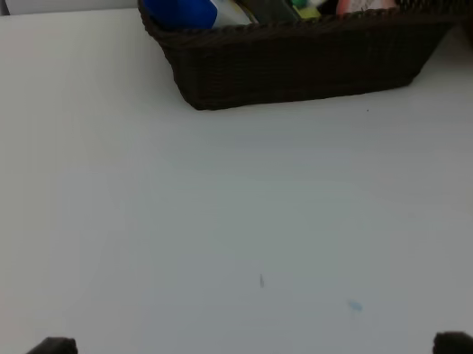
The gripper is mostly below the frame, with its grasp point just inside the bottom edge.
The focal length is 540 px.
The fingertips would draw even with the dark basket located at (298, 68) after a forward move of 41.9 cm.
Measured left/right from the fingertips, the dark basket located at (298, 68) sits 5.3 cm right.
